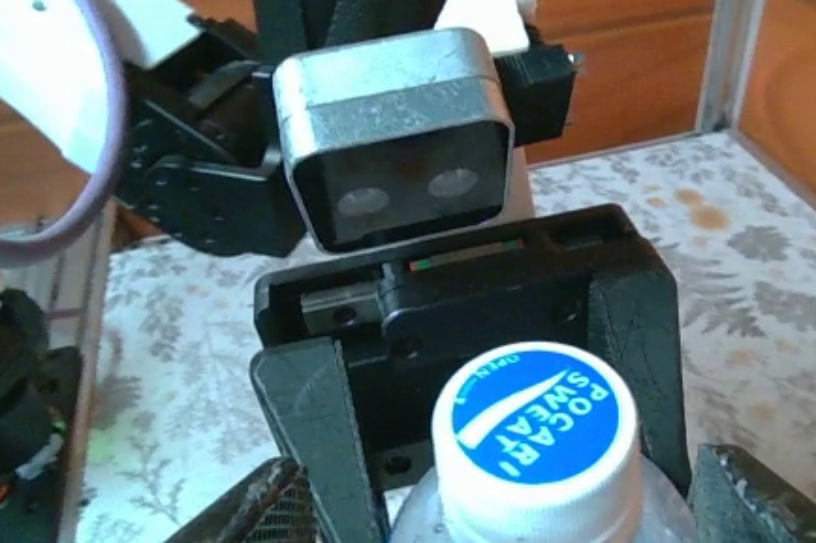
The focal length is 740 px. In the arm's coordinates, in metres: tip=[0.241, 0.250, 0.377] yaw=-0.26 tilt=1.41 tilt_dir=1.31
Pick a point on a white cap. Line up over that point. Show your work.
White cap: at (534, 421)
Where the gripper would land: (504, 498)
Gap right in the picture ≈ 0.004 m
Gap up in the picture ≈ 0.009 m
Picture right, in the arm's axes = (cos(yaw), sin(yaw)) = (cos(-0.26), sin(-0.26)) = (0.966, -0.257)
Picture up, in the arm's axes = (-sin(yaw), cos(yaw)) = (0.257, 0.966)
Move = gap right * picture right + gap up * picture up = 0.004 * (0.966, -0.257) + 0.009 * (0.257, 0.966) = (0.006, 0.008) m
Target = tip + move = (0.241, 0.250) + (0.006, 0.008) = (0.247, 0.258) m
Distance to move = sqrt(0.006^2 + 0.008^2) = 0.010 m
Lined up before moving (within 0.02 m)? 0.010 < 0.02, so yes
